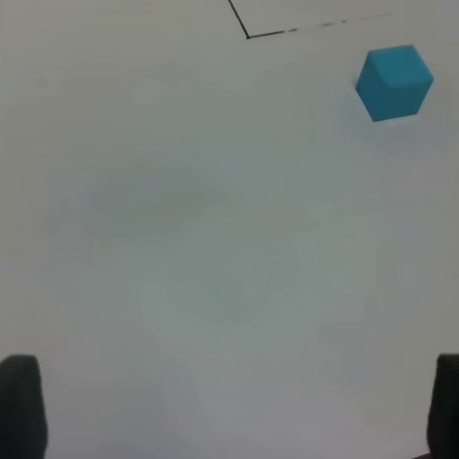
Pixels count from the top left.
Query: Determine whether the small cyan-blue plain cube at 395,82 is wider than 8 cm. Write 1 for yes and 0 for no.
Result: 0
